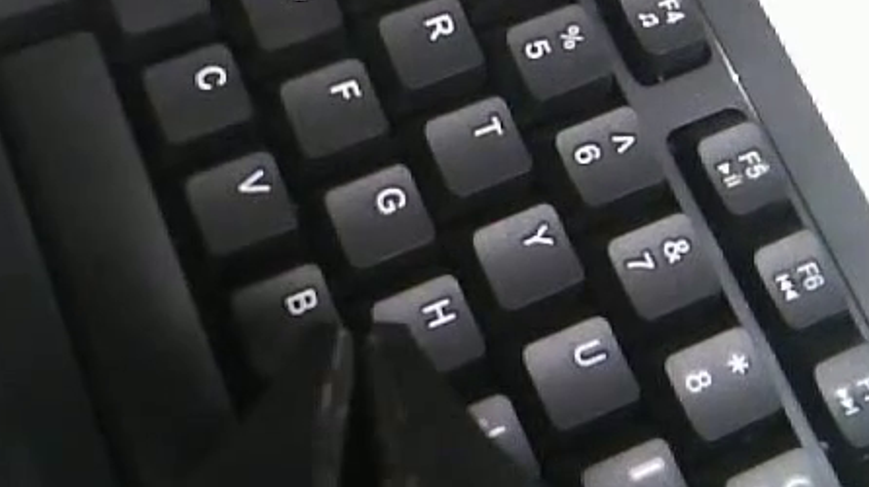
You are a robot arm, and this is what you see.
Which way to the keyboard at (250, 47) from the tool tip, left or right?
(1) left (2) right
1
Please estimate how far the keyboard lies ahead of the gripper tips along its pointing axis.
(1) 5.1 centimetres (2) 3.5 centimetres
1
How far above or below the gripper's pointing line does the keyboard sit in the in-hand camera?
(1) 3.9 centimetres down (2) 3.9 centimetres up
2
